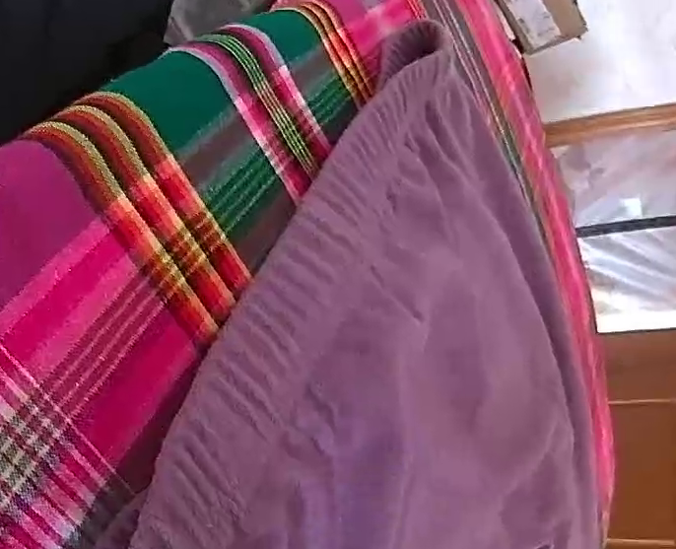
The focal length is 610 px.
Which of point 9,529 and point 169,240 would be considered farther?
point 169,240

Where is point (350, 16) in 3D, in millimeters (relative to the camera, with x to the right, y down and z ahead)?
(11, -122, 269)

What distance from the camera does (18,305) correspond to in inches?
4.25

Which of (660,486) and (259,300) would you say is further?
(660,486)

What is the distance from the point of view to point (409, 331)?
21.4cm

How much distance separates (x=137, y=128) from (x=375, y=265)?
0.306 ft

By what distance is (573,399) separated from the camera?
1.504 ft

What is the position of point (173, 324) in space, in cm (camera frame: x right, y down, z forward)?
(-3.9, 1.2, 14.2)

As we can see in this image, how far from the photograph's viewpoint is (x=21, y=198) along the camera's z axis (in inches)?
4.46

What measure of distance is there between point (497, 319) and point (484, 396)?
0.05 m

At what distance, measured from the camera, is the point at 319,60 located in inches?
9.16

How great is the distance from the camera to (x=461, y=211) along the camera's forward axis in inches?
11.23

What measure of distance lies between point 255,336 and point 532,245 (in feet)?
0.87

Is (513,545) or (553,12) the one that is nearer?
(513,545)

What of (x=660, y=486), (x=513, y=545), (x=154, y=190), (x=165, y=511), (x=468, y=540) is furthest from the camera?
(x=660, y=486)

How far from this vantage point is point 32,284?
0.11 m

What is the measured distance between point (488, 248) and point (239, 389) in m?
0.20

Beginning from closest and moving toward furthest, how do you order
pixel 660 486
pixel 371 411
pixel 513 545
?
pixel 371 411, pixel 513 545, pixel 660 486

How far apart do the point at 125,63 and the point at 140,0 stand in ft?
0.13

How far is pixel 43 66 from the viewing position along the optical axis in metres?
0.24

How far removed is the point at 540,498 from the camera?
13.54 inches

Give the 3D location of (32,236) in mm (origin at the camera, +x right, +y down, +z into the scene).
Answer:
(-61, -10, 114)

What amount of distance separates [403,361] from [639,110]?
1404 millimetres
